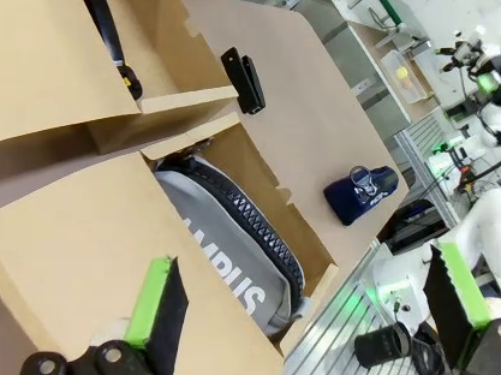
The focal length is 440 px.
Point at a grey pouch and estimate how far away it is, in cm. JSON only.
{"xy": [256, 263], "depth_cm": 39.9}
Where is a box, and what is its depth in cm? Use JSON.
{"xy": [27, 65], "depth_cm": 32.4}
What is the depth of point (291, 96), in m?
0.883
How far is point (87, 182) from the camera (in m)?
0.309
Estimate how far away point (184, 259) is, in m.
0.354
